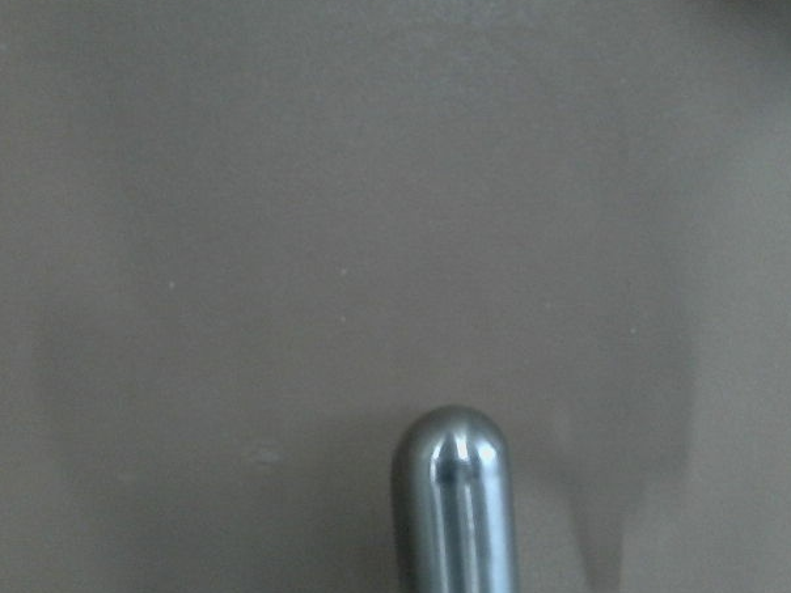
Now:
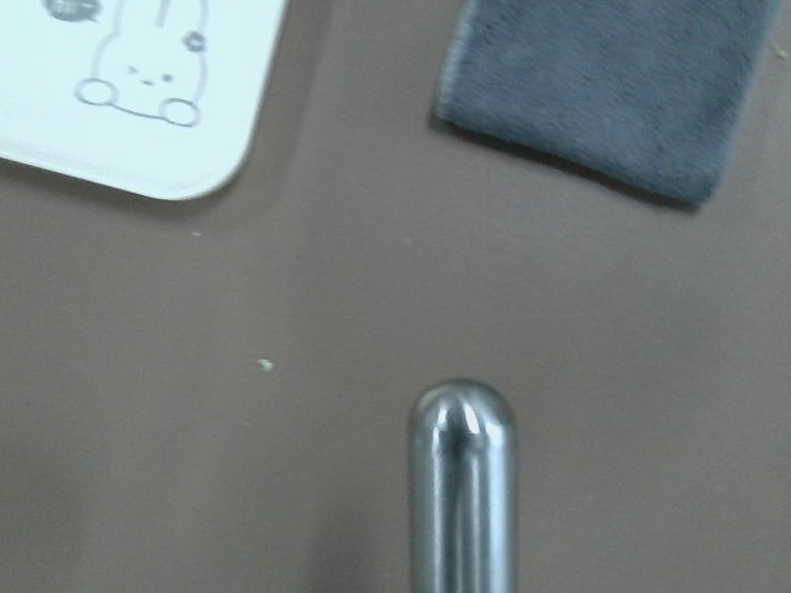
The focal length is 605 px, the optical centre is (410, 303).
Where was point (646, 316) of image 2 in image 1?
out of view
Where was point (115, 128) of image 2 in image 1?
out of view
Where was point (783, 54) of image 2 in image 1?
out of view
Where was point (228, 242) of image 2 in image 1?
out of view
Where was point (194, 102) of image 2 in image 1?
out of view
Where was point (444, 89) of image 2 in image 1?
out of view
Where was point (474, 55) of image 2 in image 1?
out of view
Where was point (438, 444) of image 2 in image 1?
moved
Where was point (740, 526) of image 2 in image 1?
[231, 343]
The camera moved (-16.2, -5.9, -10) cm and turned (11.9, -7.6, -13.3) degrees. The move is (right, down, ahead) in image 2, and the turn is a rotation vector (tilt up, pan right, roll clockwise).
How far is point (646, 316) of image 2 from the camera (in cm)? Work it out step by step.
Match in image 1: out of view, so can't triangulate
Depth by eye ≈ 25.4 cm
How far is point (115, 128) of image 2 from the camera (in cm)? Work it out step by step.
Match in image 1: out of view, so can't triangulate
Depth by eye ≈ 27.7 cm
